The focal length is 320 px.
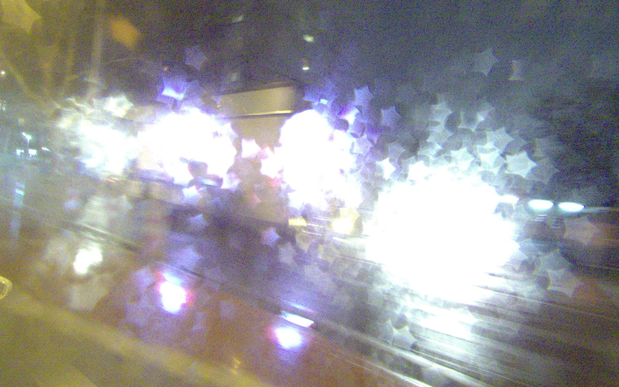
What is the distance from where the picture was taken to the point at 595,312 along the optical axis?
5.45 meters

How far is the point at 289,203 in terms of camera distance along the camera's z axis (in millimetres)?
10186

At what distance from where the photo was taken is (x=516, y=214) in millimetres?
39346

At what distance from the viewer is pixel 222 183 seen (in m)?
9.70

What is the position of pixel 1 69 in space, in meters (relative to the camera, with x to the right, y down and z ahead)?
(-21.56, -8.87, 22.16)

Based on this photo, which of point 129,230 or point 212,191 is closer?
point 129,230

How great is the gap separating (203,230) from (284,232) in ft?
7.96

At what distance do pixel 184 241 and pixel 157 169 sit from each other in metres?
6.32

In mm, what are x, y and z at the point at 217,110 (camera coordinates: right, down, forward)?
(-3344, -3169, 11420)

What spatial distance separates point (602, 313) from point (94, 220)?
34.5 ft

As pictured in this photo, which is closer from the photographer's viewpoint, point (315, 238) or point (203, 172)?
point (315, 238)

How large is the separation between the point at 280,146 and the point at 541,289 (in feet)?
24.2

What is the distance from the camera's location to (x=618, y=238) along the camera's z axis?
12.1 meters

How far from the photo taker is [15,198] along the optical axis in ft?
30.7

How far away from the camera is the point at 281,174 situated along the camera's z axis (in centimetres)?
975

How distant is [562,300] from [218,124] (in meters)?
10.8

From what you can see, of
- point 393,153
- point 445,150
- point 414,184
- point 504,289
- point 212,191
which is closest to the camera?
point 504,289

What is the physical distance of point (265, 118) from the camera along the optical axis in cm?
1011

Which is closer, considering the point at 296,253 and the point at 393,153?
the point at 296,253

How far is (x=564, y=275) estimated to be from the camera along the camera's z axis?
30.0ft

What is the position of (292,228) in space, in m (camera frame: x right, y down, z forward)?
(-0.58, 0.80, 10.05)

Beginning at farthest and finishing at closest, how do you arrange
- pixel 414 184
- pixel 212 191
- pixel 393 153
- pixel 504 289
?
pixel 414 184
pixel 393 153
pixel 212 191
pixel 504 289

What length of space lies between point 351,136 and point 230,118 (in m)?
4.64
